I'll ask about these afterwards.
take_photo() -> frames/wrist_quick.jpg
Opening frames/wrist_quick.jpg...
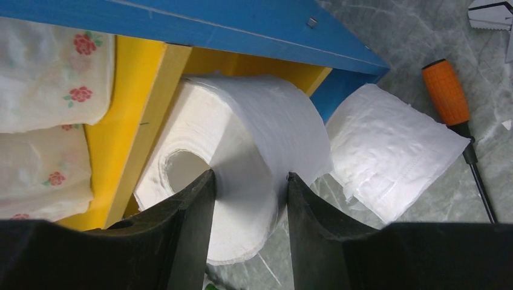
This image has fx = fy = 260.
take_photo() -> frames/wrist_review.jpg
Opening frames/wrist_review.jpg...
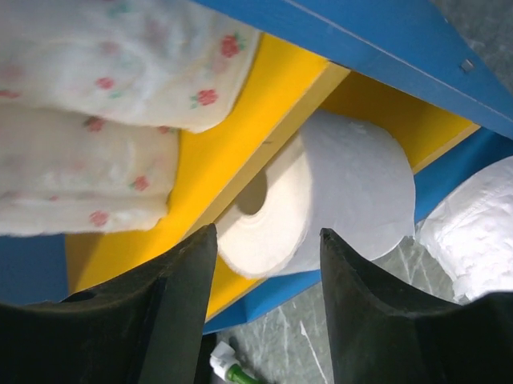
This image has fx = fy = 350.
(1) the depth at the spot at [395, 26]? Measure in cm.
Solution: 15.6
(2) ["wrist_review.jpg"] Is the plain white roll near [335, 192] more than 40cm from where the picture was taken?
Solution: No.
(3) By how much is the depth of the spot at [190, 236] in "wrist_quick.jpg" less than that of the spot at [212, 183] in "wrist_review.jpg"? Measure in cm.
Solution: 9.2
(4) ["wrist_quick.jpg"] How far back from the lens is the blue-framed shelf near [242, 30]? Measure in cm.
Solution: 12.2
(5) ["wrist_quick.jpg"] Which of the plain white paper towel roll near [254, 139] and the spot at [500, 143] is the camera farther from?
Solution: spot at [500, 143]
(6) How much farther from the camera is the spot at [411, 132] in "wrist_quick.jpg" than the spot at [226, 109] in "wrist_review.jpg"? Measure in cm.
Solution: 5.1
